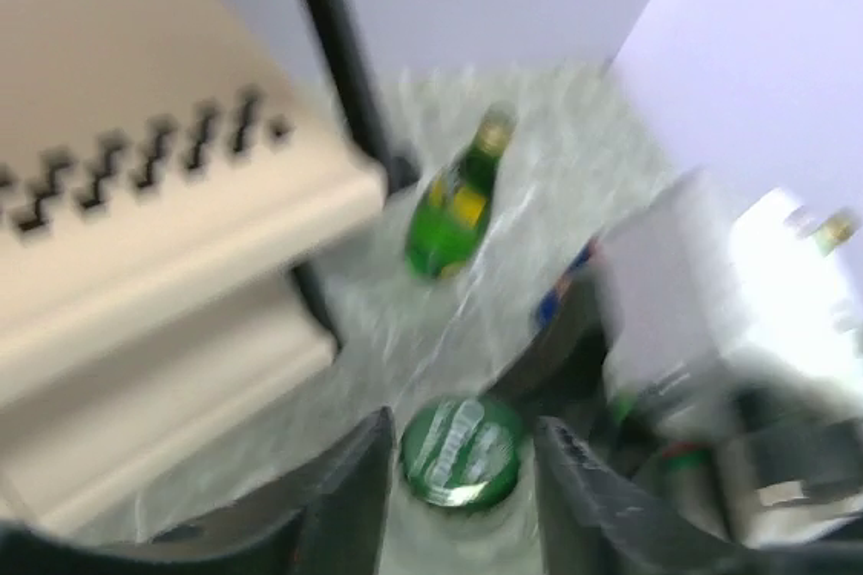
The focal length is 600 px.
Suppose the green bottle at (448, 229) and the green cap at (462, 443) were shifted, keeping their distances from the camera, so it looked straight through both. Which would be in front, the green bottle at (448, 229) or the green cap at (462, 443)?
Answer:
the green cap
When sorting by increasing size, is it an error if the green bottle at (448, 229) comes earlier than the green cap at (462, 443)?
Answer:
yes
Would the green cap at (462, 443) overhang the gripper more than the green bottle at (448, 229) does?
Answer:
no
